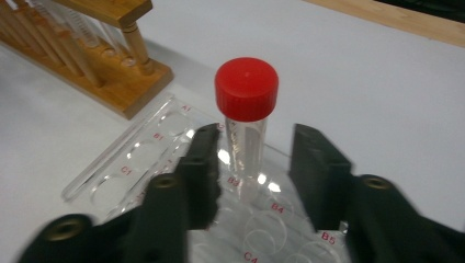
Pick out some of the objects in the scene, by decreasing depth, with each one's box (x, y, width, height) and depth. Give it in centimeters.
- glass test tube: [59, 5, 41, 43]; 24.4 cm
- wooden test tube rack: [0, 0, 173, 118]; 22.8 cm
- glass test tube: [99, 21, 37, 46]; 22.0 cm
- clear vial with red cap: [215, 57, 64, 144]; 7.3 cm

